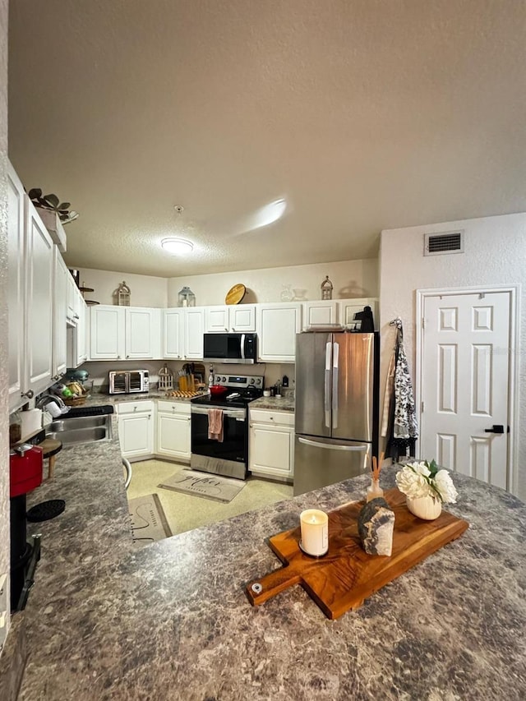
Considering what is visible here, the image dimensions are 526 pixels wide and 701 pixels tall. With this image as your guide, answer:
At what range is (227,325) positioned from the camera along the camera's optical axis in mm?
3848

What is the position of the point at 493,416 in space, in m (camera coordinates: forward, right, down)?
(2.32, 1.95, 0.56)

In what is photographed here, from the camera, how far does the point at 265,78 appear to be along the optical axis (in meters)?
1.14

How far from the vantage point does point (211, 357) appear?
386 cm

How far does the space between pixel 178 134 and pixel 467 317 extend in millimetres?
2549

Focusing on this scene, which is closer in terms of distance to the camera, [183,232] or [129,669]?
[129,669]

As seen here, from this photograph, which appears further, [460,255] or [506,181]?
[460,255]

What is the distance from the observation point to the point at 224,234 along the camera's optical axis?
2703 mm

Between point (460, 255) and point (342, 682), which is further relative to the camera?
point (460, 255)

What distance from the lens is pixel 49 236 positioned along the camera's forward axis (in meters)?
1.41

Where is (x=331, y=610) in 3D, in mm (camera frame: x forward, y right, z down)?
(707, 177, 670)

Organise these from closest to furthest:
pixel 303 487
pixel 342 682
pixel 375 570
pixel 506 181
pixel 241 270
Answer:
pixel 342 682 → pixel 375 570 → pixel 506 181 → pixel 303 487 → pixel 241 270

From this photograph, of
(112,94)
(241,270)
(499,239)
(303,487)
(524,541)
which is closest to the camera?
(524,541)

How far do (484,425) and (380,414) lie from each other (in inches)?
32.1

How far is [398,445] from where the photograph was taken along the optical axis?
2469 mm

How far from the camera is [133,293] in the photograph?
438 cm

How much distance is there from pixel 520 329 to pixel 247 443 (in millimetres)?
2883

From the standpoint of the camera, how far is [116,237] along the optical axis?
2.79 metres

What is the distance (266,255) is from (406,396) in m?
2.21

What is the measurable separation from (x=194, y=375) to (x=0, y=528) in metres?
3.87

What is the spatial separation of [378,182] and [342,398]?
5.98 ft

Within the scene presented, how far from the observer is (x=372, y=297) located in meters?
3.37

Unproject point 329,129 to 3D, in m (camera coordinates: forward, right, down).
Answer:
(1.39, 0.34, -1.12)
